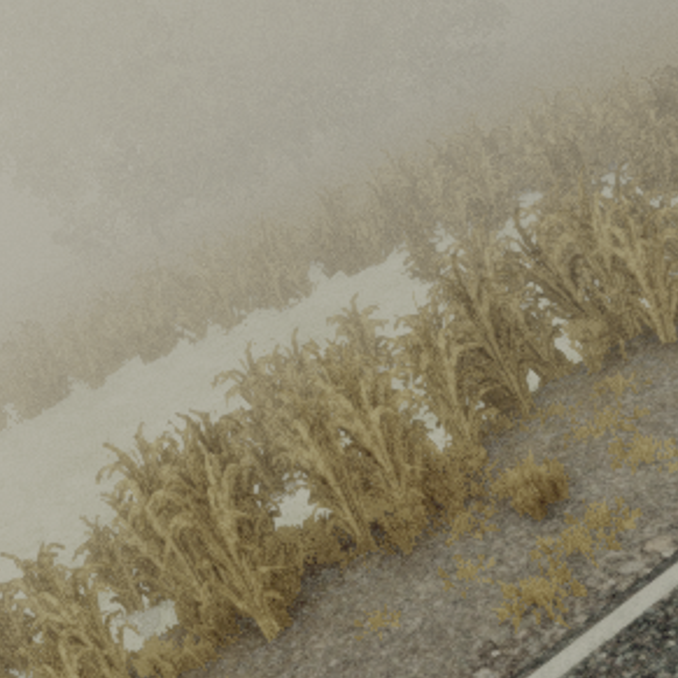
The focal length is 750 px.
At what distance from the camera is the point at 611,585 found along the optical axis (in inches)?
230

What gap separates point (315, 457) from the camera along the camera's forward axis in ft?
22.8

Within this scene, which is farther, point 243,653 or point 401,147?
point 401,147

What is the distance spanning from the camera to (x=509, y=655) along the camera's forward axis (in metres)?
5.49

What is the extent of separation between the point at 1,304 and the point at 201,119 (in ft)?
66.3

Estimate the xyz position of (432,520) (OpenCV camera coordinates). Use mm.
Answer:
(834, 1778, 7430)

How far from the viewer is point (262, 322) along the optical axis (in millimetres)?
19362

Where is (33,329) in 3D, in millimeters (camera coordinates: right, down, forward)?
(-9575, -306, 21970)

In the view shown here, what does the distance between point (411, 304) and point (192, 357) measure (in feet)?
19.8

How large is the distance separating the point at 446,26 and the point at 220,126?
12.9 meters

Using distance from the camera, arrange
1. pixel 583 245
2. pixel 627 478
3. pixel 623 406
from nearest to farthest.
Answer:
pixel 627 478 < pixel 623 406 < pixel 583 245

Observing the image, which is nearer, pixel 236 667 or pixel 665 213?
pixel 236 667

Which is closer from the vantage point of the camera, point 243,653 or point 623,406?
point 243,653

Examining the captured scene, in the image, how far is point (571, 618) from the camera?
5.66 meters

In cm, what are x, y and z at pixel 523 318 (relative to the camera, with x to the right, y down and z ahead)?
(212, -22, 978)

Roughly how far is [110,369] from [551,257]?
12.6 meters

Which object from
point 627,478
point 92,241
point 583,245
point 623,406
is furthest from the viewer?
point 92,241

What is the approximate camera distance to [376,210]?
63.5ft

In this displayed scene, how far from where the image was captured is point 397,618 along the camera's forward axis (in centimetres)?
624

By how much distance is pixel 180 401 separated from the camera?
54.5 ft
